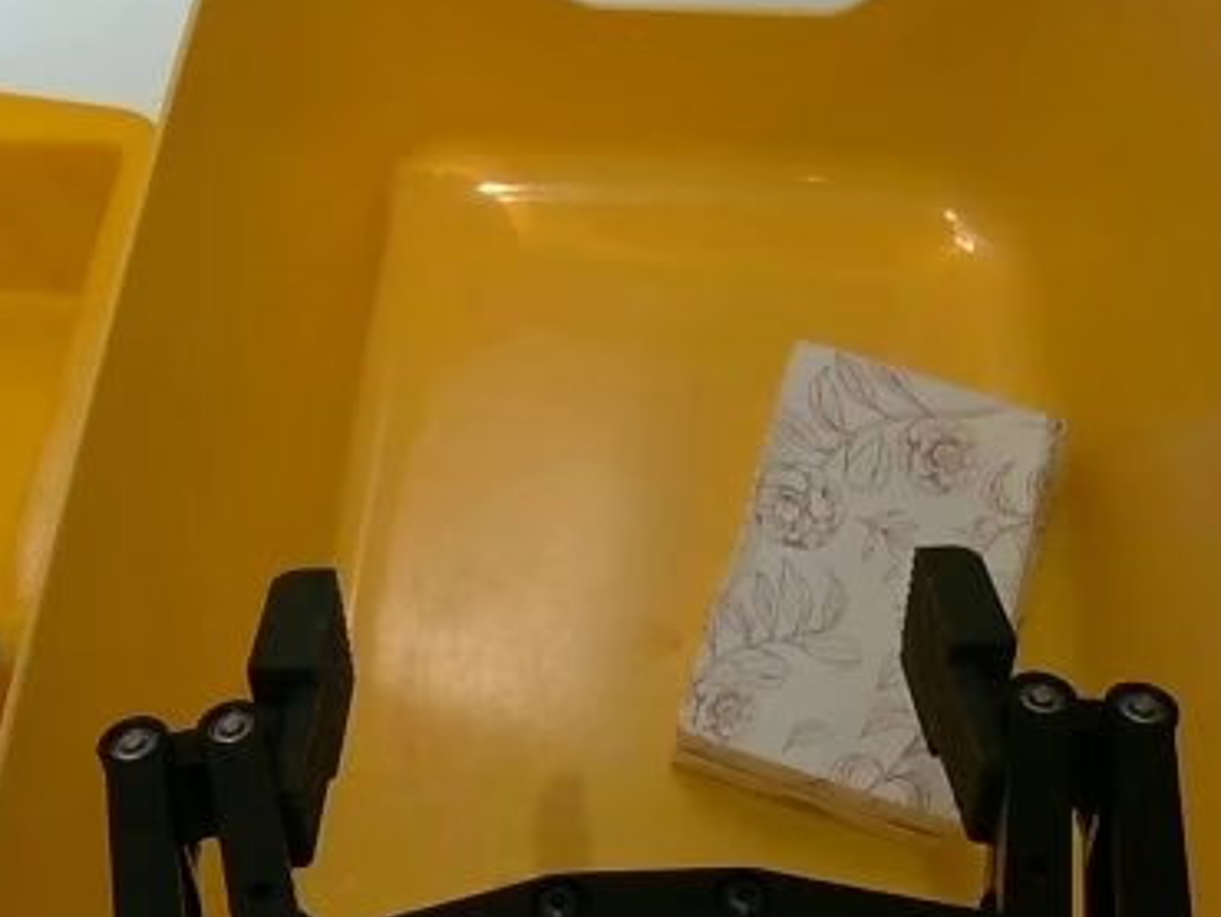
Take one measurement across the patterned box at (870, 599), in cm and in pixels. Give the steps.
True size ≈ 10.1 cm
Endpoints: (811, 794), (938, 381)
Size in pixels = √((938 − 811)² + (794 − 381)²) = 432 px
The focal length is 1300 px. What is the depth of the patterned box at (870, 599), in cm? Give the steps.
Depth = focal length × true size / size in pixels = 1300 × 10.1 / 432 = 30.4 cm
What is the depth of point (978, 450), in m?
0.298
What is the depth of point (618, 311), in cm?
34.6
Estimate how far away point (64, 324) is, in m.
0.348
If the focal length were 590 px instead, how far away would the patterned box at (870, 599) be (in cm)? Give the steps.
Depth = focal length × true size / size in pixels = 590 × 10.1 / 432 = 13.8 cm
